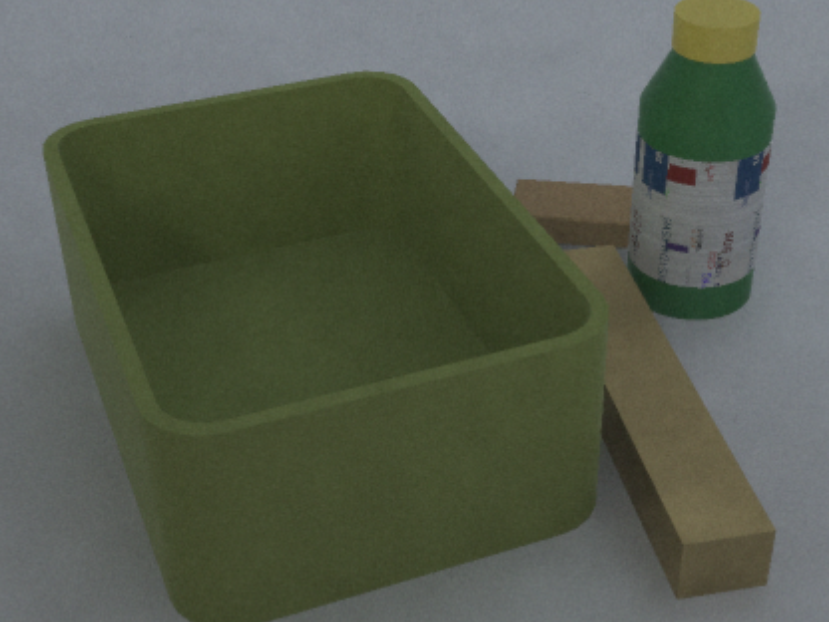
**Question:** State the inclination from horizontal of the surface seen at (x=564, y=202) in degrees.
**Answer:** 0 deg.

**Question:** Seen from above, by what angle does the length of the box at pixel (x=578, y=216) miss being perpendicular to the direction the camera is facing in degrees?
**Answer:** 9 deg.

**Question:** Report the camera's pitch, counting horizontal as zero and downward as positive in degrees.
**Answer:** 35 deg.

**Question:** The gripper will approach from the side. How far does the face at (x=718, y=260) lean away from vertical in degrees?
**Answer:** 0 deg.

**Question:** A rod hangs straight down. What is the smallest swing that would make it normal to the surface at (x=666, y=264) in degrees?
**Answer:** 90 deg.

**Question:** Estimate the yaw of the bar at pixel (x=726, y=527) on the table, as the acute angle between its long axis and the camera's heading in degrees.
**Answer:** 10 deg.

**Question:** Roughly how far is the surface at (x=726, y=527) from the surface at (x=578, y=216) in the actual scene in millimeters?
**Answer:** 198 mm.

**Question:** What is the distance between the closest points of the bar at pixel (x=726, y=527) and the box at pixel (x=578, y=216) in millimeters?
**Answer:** 33 mm.

